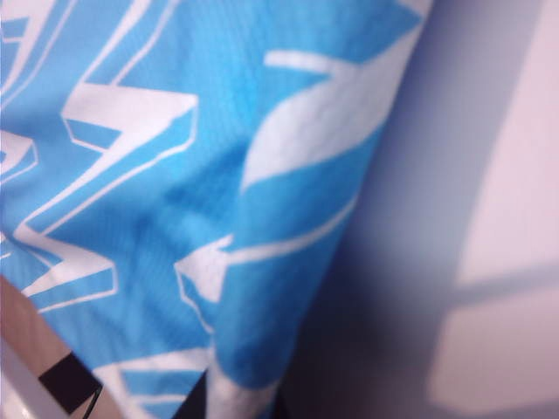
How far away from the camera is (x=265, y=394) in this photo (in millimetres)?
80

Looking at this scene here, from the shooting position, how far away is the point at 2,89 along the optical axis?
0.204m

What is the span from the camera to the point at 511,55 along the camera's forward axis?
0.233 ft
